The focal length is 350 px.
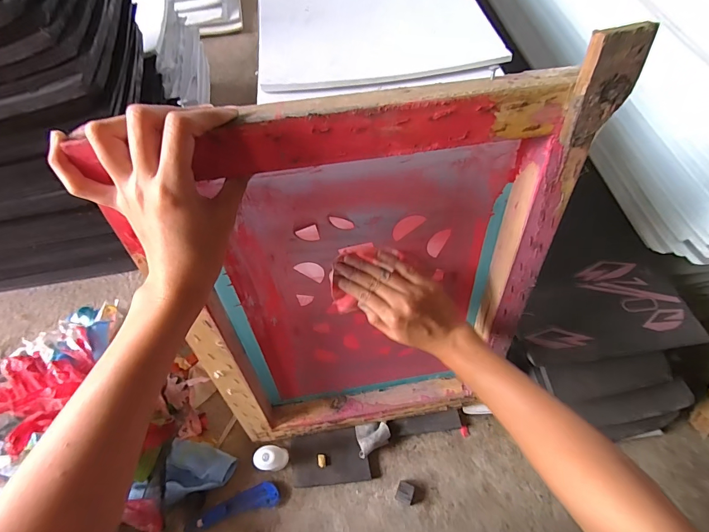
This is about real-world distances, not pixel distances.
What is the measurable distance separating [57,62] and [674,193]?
0.823 metres

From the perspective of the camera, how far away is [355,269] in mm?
378

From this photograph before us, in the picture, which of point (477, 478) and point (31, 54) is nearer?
point (31, 54)

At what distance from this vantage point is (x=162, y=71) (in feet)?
2.311

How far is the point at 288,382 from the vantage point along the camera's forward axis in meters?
0.514

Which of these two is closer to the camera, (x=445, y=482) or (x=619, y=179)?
(x=445, y=482)

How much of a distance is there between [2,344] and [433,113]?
837 mm

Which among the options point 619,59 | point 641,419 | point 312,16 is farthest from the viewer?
point 641,419

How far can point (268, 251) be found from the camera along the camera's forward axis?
34.9cm

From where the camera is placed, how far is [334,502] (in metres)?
0.518

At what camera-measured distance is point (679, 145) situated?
505 millimetres

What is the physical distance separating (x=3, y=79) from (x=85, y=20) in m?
0.109

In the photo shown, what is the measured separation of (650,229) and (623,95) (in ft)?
1.470

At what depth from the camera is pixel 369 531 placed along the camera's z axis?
0.501m

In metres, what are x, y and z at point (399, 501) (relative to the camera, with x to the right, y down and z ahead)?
(0.067, 0.349, 0.515)

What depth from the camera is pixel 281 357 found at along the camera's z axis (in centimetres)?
46.7

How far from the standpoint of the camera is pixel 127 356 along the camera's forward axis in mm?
217

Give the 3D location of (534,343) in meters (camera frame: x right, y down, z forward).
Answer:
(0.267, 0.115, 0.514)

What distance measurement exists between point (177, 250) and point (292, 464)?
17.53 inches

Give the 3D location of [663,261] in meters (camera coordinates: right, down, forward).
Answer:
(0.499, -0.007, 0.561)

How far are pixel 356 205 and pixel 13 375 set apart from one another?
1.474ft

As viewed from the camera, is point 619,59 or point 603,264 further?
point 603,264

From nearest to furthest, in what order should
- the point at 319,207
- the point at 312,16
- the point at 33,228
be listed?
the point at 319,207, the point at 312,16, the point at 33,228
